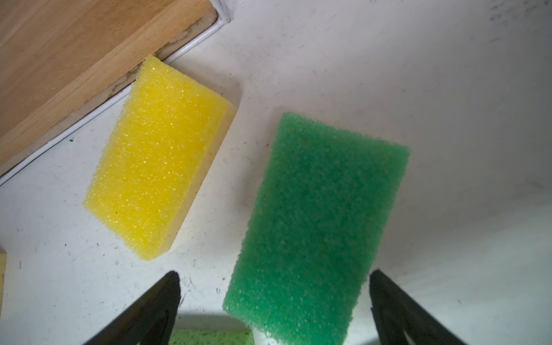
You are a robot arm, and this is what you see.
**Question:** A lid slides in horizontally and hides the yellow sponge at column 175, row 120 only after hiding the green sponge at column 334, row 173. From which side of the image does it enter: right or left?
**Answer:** Right

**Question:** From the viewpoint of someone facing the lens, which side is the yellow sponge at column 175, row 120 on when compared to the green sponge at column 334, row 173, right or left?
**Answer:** Right

